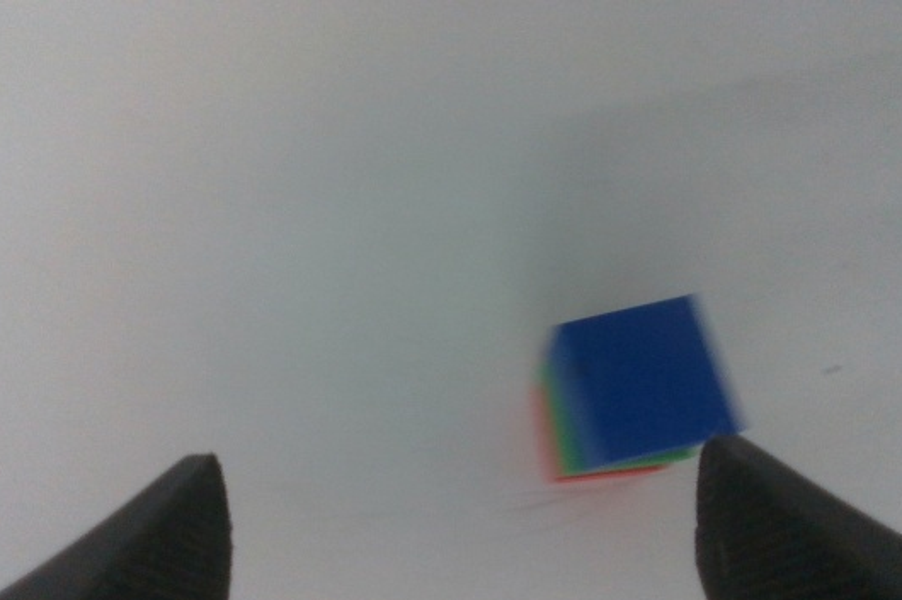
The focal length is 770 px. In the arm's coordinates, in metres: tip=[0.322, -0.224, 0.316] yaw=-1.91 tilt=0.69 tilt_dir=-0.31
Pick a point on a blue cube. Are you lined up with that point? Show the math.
Blue cube: at (645, 378)
Where the gripper would land if lowered vertically: (483, 534)
Gap right in the picture ≈ 0.060 m
Gap up in the picture ≈ 0.048 m
Picture right, in the arm's axes = (cos(yaw), sin(yaw)) = (cos(-1.91), sin(-1.91)) = (-0.333, -0.943)
Picture up, in the arm's axes = (-sin(yaw), cos(yaw)) = (0.943, -0.333)
Move = gap right × picture right + gap up × picture up = 0.060 × (-0.333, -0.943) + 0.048 × (0.943, -0.333) = (0.025, -0.073) m
New position = tip + move = (0.322, -0.224) + (0.025, -0.073) = (0.347, -0.297) m
Distance to move = √(0.025² + (-0.073)²) = 0.077 m
Lined up (within 0.02 m)? 0.077 ≥ 0.02, so no
